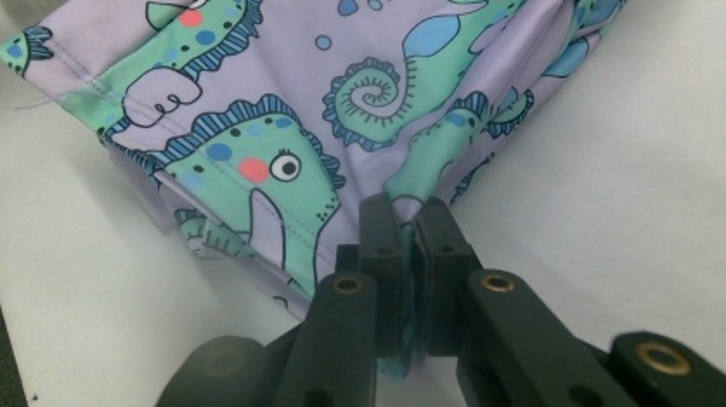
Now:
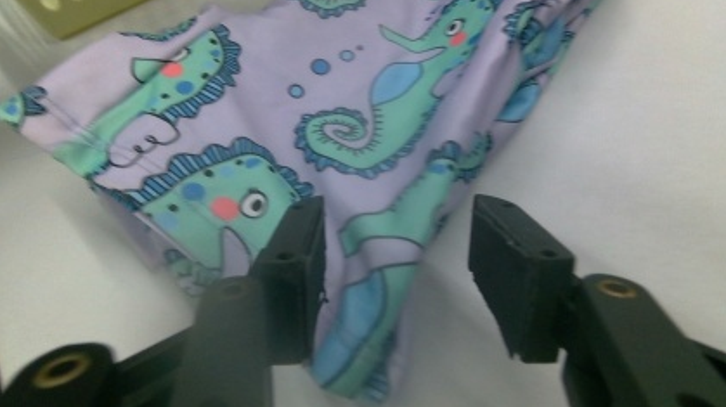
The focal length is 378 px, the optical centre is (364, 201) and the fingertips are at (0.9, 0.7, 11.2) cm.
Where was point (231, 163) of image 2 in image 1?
[259, 122]
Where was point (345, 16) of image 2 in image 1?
out of view
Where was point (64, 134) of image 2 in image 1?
[74, 83]
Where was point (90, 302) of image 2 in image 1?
[101, 260]
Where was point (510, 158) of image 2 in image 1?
[551, 114]
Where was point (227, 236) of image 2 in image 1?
[257, 199]
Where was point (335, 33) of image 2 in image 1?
out of view
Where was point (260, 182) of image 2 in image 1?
[291, 143]
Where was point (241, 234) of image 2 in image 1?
[272, 197]
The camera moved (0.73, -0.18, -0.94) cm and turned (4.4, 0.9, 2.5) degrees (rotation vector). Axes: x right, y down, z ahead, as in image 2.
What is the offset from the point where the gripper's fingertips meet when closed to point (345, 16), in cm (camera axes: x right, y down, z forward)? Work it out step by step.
Match in image 1: out of view, so can't triangulate
Estimated depth ≈ 19.8 cm
Right of the camera = (x − centre x) × depth / focal length = (345 − 364) × 19.8 / 378 = -1.0 cm
Down from the camera = (y − centre y) × depth / focal length = (16 − 201) × 19.8 / 378 = -9.7 cm
From the fingertips = (right, down, depth) − fingertips = (-1.0, -9.7, 19.8) − (0.9, 0.7, 11.2) = (-1.9, -10.4, 8.6) cm
Would closing now pinch that exact spot? no
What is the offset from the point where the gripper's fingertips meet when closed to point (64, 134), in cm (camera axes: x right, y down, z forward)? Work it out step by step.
Match in image 1: (74, 83)
Lens distortion: small
Without the rotation = (74, 83) rotated by (-4.4, -0.9, -2.5) degrees = (66, 126)
Disparity in y = 126 − 134 = -8 px, too small to triangulate
Estimated depth ≈ 13.0 cm
Right of the camera = (x − centre x) × depth / focal length = (64 − 364) × 13.0 / 378 = -10.3 cm
Down from the camera = (y − centre y) × depth / focal length = (134 − 201) × 13.0 / 378 = -2.3 cm
From the fingertips = (right, down, depth) − fingertips = (-10.3, -2.3, 13.0) − (0.9, 0.7, 11.2) = (-11.2, -3.0, 1.8) cm
Would closing now pinch that exact spot? no
